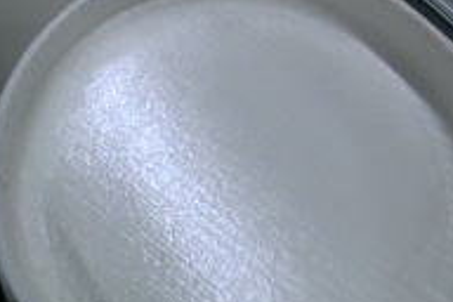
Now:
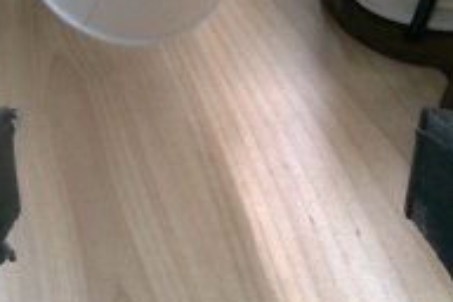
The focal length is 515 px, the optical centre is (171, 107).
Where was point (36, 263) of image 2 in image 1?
out of view
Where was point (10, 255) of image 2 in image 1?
out of view
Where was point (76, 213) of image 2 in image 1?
out of view
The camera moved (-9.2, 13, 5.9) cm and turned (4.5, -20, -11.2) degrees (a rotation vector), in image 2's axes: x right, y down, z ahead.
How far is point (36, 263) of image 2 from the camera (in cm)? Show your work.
Same point in image 1: out of view, so can't triangulate
Depth ≈ 20.9 cm
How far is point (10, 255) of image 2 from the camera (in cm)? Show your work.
Same point in image 1: out of view, so can't triangulate
Depth ≈ 20.6 cm
